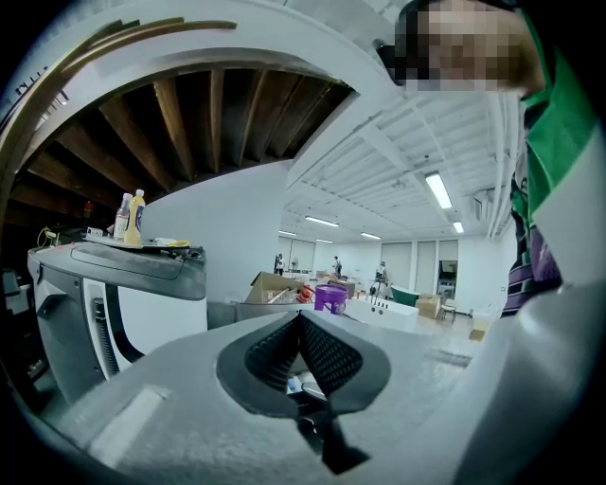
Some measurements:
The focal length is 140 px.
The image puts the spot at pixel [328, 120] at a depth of 1.16 m.
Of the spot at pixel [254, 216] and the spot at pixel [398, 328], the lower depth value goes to the spot at pixel [254, 216].
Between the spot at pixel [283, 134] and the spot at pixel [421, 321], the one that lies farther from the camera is the spot at pixel [421, 321].
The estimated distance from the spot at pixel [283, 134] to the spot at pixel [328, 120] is 0.48 m.
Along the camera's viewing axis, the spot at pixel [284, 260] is 5.03 m out.
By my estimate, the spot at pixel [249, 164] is 1.58 m from the camera.
